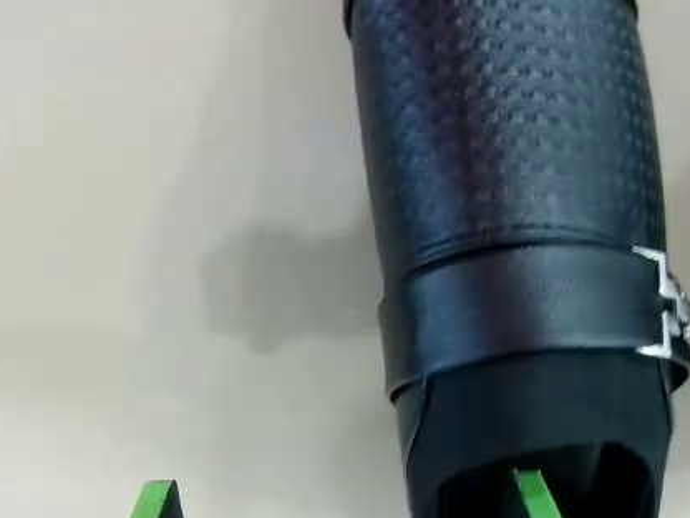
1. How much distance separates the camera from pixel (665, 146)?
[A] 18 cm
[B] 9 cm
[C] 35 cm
[A] 18 cm
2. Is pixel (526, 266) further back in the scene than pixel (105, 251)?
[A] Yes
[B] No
[B] No
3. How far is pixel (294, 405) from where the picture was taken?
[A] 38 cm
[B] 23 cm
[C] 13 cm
[B] 23 cm
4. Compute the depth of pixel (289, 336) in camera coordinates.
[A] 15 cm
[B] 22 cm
[B] 22 cm
